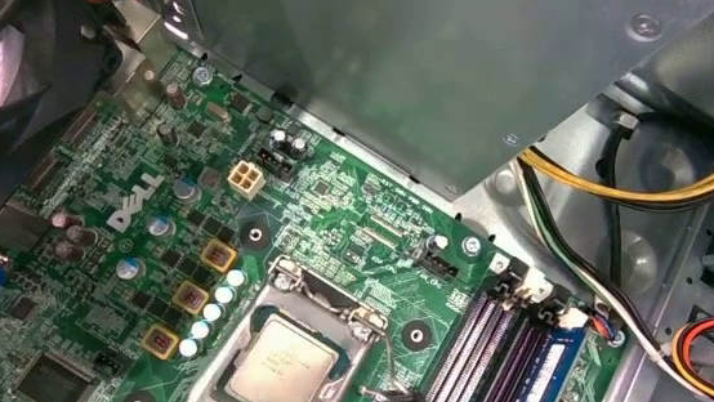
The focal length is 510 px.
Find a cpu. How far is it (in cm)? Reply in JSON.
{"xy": [282, 365], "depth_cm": 18.8}
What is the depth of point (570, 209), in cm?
23.6
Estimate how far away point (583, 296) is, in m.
0.223
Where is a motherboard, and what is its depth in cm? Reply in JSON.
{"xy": [114, 320], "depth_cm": 18.9}
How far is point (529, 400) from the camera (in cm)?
18.5
